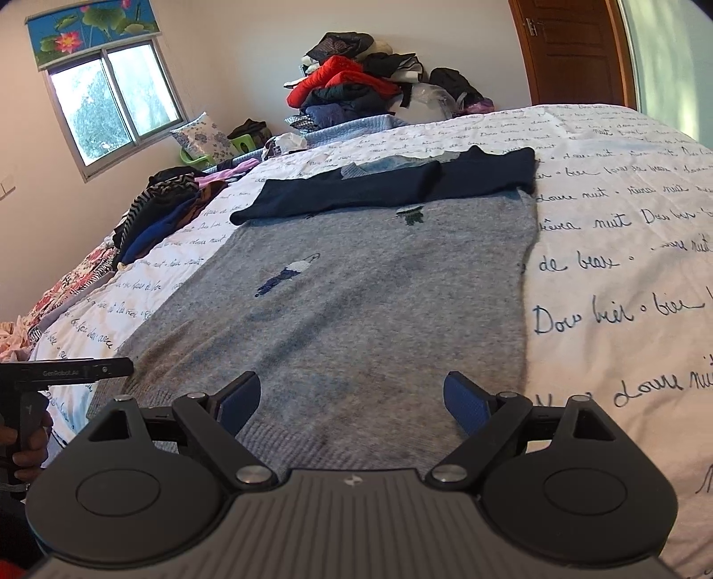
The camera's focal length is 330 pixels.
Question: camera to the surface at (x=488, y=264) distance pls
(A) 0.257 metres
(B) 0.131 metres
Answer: A

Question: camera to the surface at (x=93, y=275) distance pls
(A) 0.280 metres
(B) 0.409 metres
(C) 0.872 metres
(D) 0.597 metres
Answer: C

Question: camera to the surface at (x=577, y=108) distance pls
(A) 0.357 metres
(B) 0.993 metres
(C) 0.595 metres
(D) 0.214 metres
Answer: C

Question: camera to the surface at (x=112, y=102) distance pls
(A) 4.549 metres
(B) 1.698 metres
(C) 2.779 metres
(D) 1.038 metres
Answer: B

